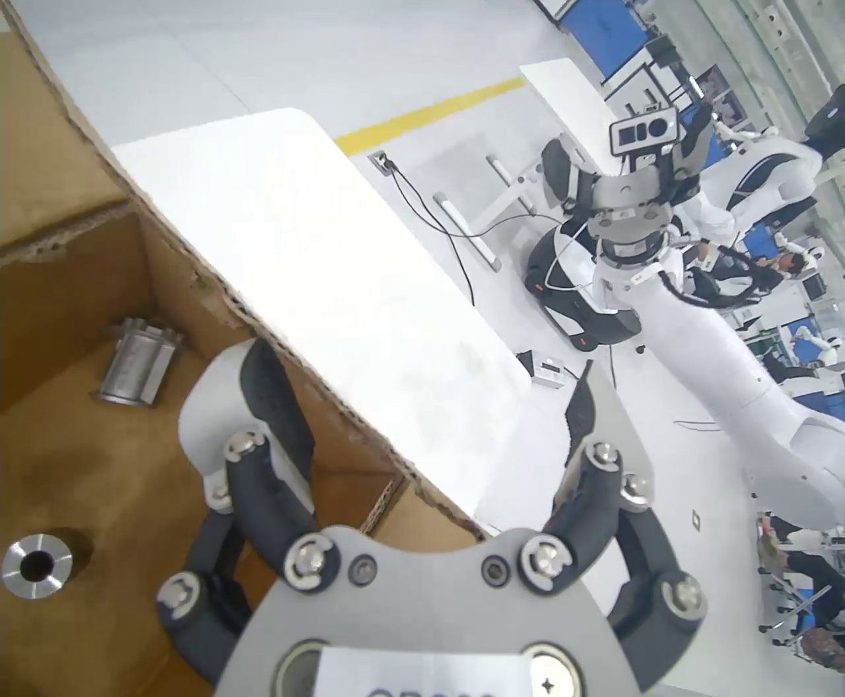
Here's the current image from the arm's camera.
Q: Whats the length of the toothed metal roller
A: Lengthwise, the toothed metal roller comes in at around 6.1 centimeters.
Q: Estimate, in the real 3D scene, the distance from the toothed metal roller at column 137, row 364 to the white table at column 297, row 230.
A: Straight-line distance, the toothed metal roller to the white table: 23.9 centimeters.
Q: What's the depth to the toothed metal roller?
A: From where the picture was taken, the toothed metal roller is about 22.8 centimeters away.
